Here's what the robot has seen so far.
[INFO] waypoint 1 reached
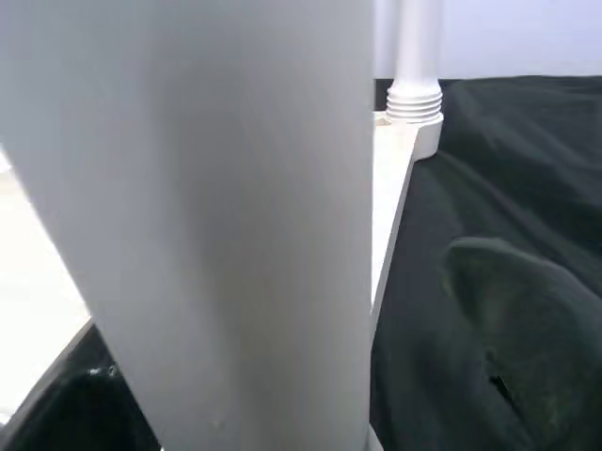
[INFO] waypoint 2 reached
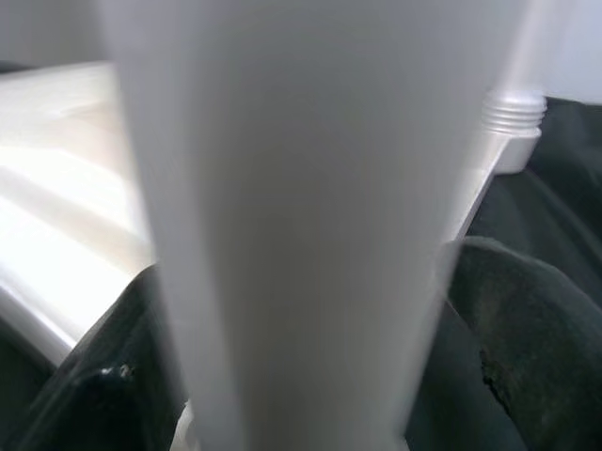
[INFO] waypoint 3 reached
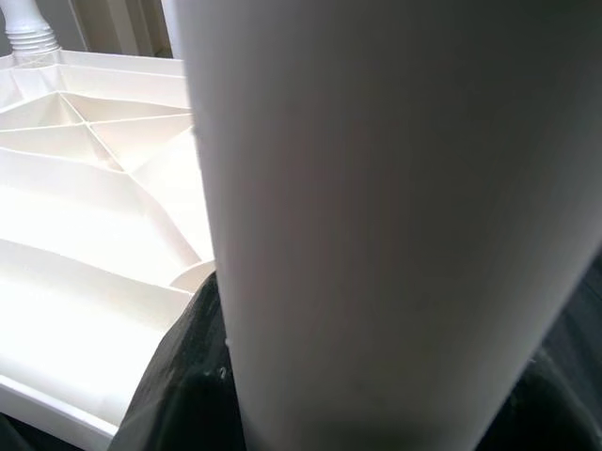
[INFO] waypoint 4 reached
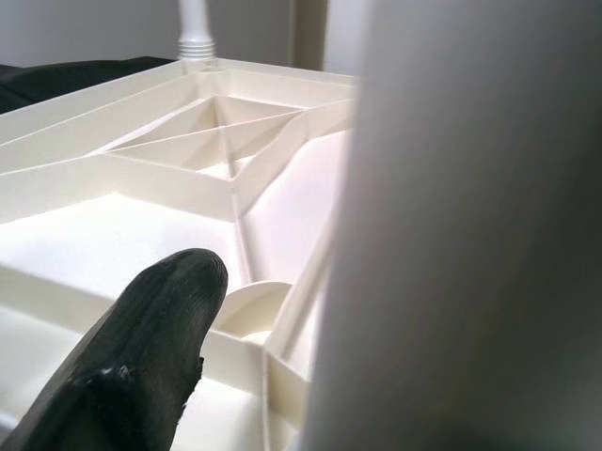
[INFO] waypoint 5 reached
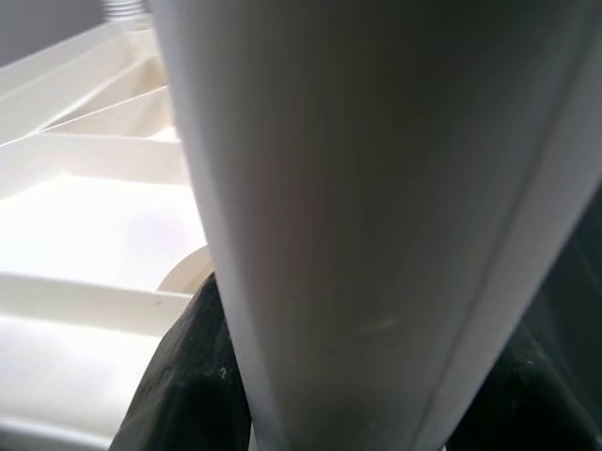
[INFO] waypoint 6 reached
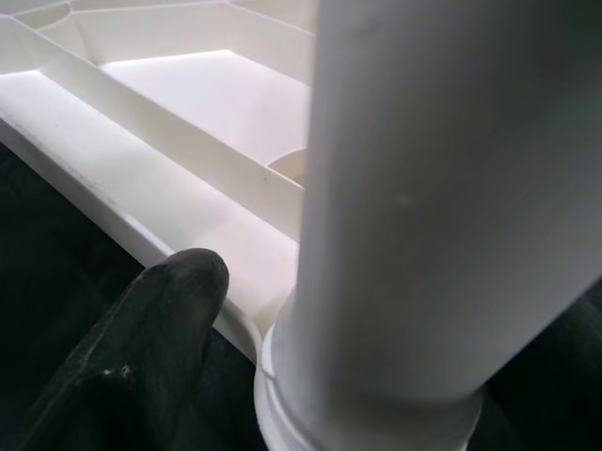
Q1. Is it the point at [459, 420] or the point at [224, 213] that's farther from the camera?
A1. The point at [224, 213].

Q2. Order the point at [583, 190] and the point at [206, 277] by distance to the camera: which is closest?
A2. The point at [583, 190].

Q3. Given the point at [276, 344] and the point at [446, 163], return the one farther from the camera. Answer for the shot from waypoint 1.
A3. The point at [446, 163].

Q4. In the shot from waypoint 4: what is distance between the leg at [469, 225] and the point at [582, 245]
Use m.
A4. ~0.018m.

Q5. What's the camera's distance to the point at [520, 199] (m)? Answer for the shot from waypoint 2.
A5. ~0.244m.

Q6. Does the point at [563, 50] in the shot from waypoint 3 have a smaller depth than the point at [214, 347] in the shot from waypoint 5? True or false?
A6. True.

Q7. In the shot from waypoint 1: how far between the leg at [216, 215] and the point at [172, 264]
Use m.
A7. ~0.007m.

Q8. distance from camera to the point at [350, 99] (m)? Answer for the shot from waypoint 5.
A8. ~0.044m.

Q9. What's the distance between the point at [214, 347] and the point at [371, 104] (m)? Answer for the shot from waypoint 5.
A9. ~0.043m.

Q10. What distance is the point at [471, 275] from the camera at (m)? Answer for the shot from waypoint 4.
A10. ~0.072m.

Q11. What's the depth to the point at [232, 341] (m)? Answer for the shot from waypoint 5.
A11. ~0.063m.

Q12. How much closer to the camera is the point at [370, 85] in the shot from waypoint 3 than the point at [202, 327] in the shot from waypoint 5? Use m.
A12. 0.024m.

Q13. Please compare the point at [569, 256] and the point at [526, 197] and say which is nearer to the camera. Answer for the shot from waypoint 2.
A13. The point at [569, 256].

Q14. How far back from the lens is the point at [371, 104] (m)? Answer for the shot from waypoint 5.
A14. ~0.043m.

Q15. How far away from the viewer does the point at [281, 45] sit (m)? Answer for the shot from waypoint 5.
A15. ~0.043m.

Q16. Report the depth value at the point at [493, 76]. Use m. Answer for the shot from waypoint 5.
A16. ~0.043m.

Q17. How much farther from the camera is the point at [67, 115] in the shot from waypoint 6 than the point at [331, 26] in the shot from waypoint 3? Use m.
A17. 0.171m.

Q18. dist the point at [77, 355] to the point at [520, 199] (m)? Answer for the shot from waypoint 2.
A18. ~0.257m.

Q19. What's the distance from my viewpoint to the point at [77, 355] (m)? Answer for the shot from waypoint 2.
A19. ~0.065m.

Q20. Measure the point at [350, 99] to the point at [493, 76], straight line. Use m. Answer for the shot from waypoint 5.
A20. ~0.016m.

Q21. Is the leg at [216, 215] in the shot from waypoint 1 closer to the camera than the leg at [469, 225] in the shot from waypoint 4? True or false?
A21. True.

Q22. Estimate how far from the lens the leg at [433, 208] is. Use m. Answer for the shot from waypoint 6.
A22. ~0.054m.

